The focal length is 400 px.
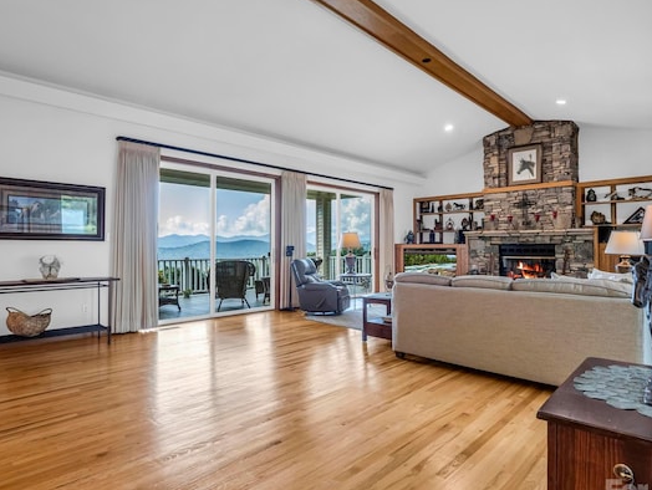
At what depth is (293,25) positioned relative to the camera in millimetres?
4297

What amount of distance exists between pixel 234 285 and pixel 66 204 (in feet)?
8.67

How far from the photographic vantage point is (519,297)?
3.17 meters

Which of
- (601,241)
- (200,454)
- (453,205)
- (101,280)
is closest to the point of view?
(200,454)

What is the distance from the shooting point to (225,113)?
591cm

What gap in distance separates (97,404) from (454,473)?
2450 millimetres

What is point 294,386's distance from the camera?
3.22 m

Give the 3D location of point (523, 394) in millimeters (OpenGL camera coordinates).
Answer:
(1500, -1141, -3004)

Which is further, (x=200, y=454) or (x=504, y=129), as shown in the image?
(x=504, y=129)

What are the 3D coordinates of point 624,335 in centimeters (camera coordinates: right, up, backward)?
(208, -63, -275)

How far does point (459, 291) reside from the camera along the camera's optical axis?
11.5ft

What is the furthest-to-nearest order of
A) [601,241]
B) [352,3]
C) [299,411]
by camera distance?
1. [601,241]
2. [352,3]
3. [299,411]

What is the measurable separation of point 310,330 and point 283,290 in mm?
1828

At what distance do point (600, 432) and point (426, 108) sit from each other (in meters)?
6.63

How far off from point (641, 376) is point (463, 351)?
91.2 inches

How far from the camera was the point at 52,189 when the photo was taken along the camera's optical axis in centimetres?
480

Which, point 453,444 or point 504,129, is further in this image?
point 504,129

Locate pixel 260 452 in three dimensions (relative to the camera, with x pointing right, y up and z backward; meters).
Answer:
(-0.36, -1.14, -2.20)

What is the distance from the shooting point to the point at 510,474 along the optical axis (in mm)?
1939

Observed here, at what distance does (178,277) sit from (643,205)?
8.09 meters

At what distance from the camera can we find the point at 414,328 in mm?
3835

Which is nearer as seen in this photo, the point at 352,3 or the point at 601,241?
the point at 352,3

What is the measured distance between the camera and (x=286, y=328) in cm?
552
